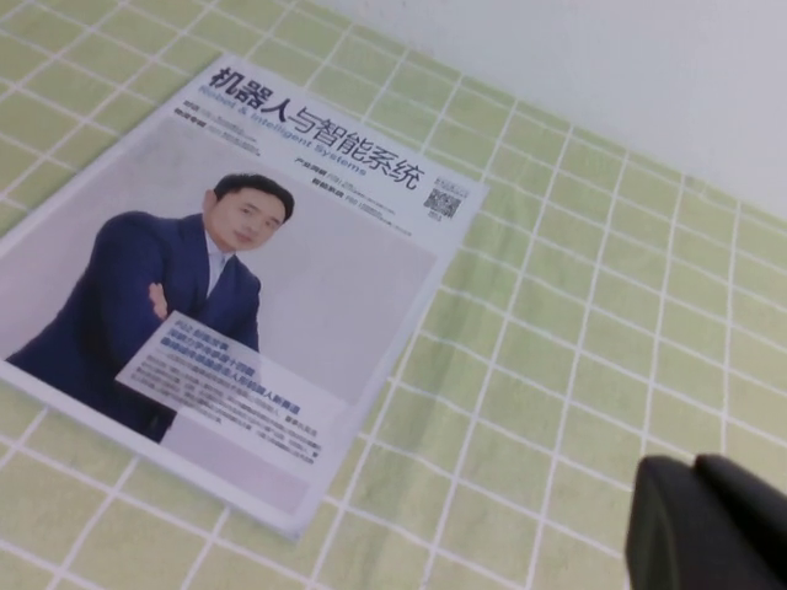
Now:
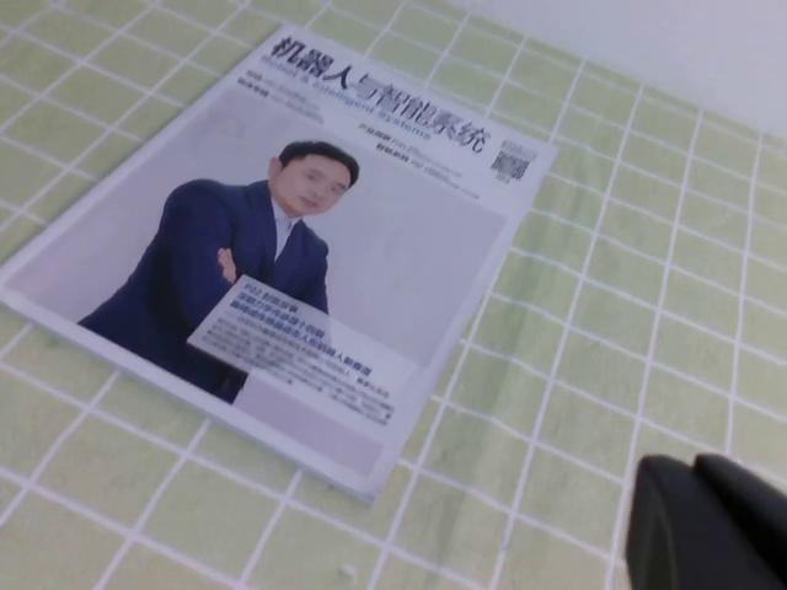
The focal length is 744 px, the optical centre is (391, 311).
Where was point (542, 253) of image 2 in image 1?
[471, 291]
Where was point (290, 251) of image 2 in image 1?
[223, 287]
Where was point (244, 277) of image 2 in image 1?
[175, 313]
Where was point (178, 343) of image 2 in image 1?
[107, 381]
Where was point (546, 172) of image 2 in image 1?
[477, 210]
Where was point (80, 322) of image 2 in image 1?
[8, 359]
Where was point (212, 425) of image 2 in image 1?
[139, 464]
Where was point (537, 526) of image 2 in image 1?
[456, 563]
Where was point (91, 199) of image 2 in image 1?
[21, 231]
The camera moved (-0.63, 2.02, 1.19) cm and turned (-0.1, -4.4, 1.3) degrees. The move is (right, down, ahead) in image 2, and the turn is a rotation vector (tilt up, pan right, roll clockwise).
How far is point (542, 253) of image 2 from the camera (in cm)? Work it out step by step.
Match in image 1: (471, 291)
Lens distortion: small
Corrected for the turn = (471, 291) rotated by (0.1, 4.4, -1.3) degrees = (529, 287)
Disparity in y = 287 − 253 = 34 px
Pixels from centre = 287 − 311 = -24 px
Depth = (focal length × move down − pixels from centre × move ahead) / disparity = (744 × 2.02 − (-24) × 1.19) / 34 = (1502.88 − (-28.56)) / 34 = 1531.44 / 34 = 45.0 cm
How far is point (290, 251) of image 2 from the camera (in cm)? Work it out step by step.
Match in image 1: (223, 287)
Lens distortion: small
Corrected for the turn = (223, 287) rotated by (0.1, 4.4, -1.3) degrees = (282, 289)
Disparity in y = 289 − 251 = 38 px
Pixels from centre = 289 − 311 = -22 px
Depth = (focal length × move down − pixels from centre × move ahead) / disparity = (744 × 2.02 − (-22) × 1.19) / 38 = (1502.88 − (-26.18)) / 38 = 1529.06 / 38 = 40.2 cm
